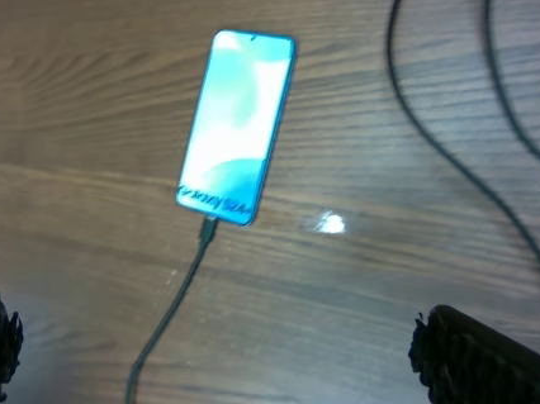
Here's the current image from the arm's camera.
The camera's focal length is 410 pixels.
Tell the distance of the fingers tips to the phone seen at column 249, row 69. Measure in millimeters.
275 mm

